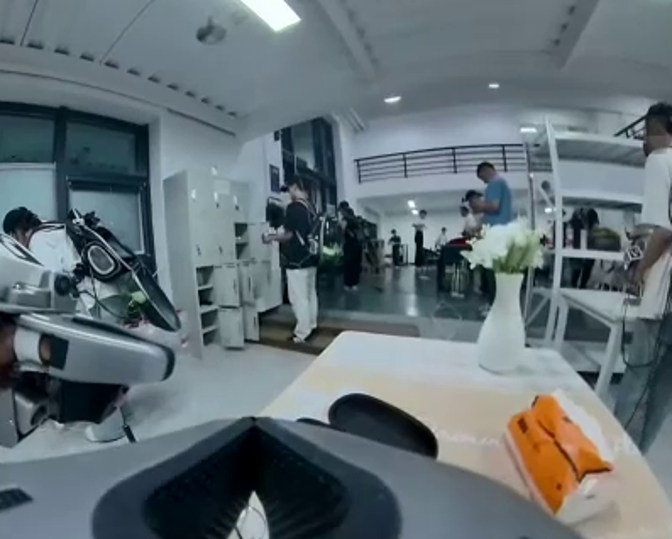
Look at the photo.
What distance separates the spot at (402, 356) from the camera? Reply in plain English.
It's 2.0 ft away.
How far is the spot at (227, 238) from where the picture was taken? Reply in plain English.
Its depth is about 8.1 ft.
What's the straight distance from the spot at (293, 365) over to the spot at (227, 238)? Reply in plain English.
Around 4.8 ft.
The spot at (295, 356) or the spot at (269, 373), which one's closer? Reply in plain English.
That's the spot at (269, 373).
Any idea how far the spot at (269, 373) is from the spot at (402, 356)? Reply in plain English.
It comes to 5.6 ft.
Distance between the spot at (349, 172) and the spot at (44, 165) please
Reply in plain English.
roughly 17.0 ft
